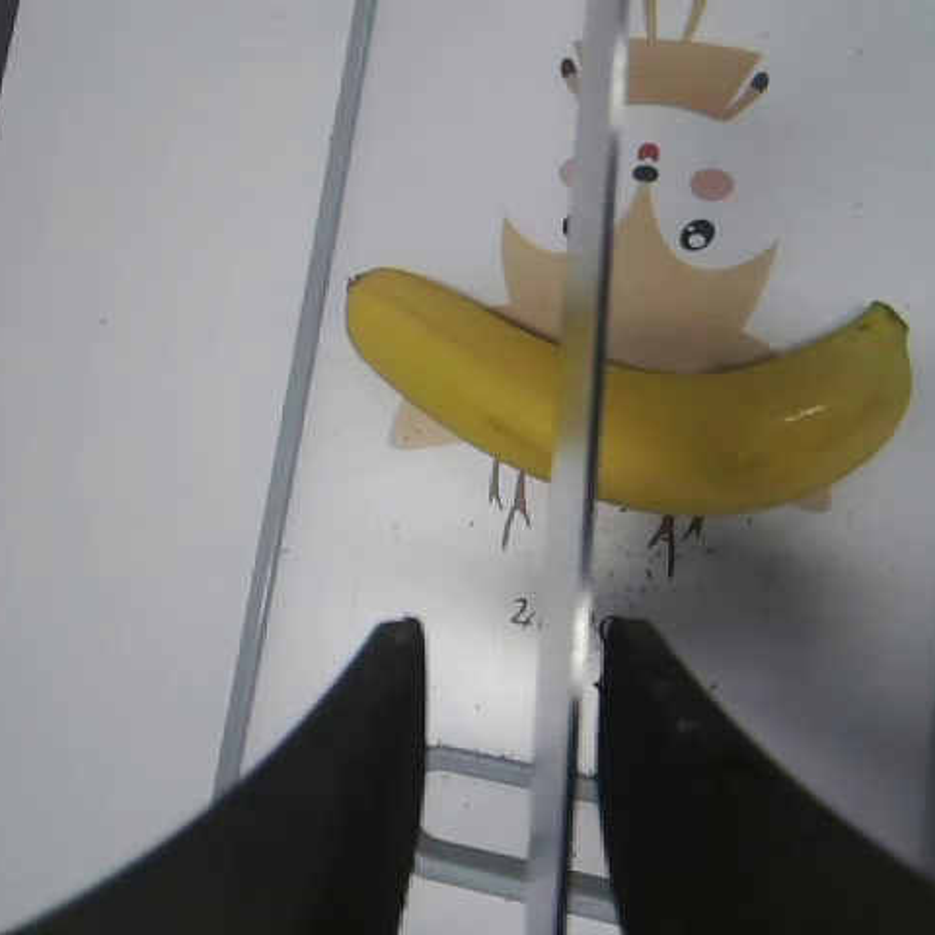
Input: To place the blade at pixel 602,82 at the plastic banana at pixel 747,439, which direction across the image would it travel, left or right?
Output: Right.
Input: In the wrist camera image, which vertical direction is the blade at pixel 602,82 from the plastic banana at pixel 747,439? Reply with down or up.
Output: Up.
